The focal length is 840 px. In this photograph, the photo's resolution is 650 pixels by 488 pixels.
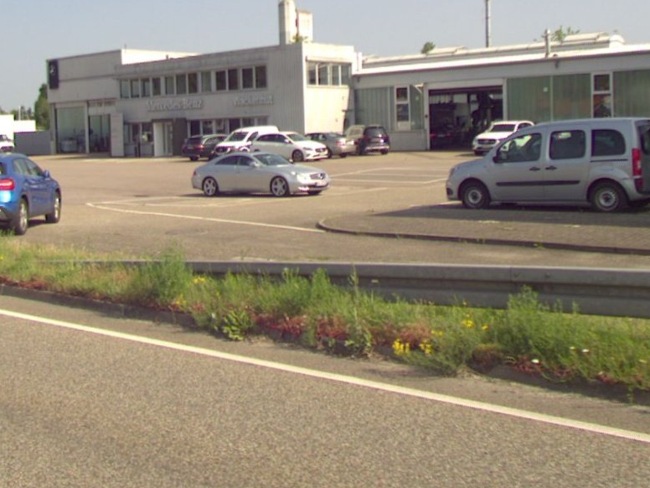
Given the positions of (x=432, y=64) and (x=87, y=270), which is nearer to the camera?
(x=87, y=270)

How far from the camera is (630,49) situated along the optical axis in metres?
52.5

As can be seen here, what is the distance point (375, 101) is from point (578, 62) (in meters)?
12.4

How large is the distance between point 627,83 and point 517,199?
28.9m

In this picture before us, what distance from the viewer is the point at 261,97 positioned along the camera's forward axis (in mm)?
50850

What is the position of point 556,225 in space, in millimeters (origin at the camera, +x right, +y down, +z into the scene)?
(3901, -332, 14962)

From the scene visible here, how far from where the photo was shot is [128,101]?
65.5 meters

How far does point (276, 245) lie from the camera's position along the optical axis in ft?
46.3

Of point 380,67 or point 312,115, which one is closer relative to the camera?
point 312,115

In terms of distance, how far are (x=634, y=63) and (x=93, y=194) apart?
2771cm

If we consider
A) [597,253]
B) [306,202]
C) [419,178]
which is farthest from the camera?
[419,178]

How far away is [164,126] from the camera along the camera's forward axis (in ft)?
178

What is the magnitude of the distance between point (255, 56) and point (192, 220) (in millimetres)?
33474

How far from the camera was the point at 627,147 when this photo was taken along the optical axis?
635 inches

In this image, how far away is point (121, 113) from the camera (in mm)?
58856

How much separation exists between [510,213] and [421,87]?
33.0 meters

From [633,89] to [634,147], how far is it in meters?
29.4

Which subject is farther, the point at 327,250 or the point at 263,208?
the point at 263,208

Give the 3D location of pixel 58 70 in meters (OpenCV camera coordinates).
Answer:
(-23.54, -14.86, 70.74)

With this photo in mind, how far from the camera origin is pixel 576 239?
13296 millimetres

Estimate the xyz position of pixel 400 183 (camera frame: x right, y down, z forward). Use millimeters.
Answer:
(2784, -2252, 31868)

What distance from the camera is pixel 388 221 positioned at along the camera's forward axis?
16613mm

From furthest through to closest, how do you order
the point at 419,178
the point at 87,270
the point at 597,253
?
1. the point at 419,178
2. the point at 597,253
3. the point at 87,270
